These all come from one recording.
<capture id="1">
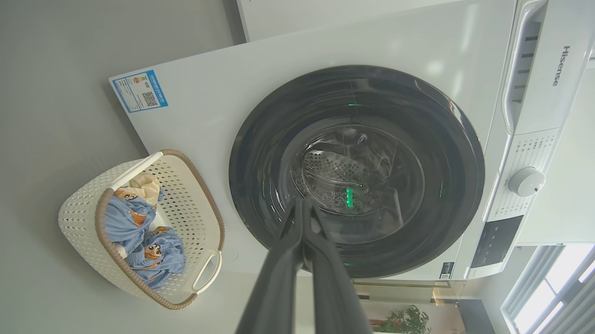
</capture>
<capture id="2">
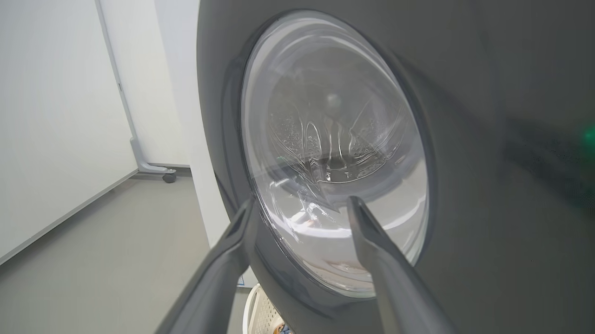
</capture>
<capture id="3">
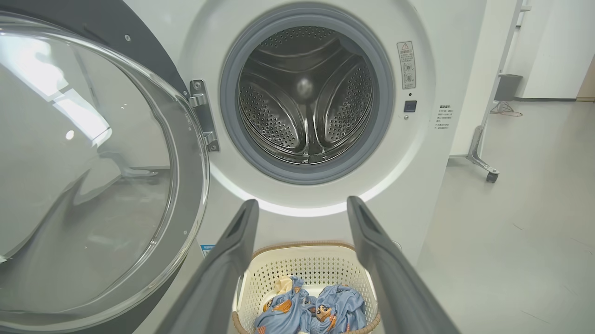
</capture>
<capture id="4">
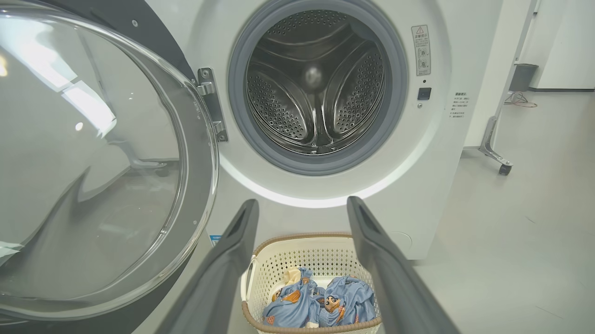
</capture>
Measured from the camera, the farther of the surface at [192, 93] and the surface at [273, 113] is the surface at [273, 113].
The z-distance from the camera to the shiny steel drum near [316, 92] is 747 mm.
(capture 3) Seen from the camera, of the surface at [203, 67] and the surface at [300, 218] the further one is the surface at [300, 218].
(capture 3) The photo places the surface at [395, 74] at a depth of 421 mm.
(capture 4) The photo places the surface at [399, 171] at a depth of 499 mm.
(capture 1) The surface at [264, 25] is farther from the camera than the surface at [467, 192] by 287 mm.
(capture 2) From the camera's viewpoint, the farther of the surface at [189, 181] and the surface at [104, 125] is the surface at [189, 181].
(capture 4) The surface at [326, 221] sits 569 mm from the camera.
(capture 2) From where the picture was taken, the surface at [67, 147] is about 851 mm away.
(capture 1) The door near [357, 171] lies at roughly 506 mm from the camera.
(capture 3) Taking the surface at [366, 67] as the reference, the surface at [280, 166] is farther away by 98 mm.
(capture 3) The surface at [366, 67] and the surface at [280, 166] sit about 270 mm from each other.
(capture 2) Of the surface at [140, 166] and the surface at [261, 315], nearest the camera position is the surface at [261, 315].
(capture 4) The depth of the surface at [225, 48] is 399 mm.
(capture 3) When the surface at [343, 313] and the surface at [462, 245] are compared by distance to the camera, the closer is the surface at [343, 313].
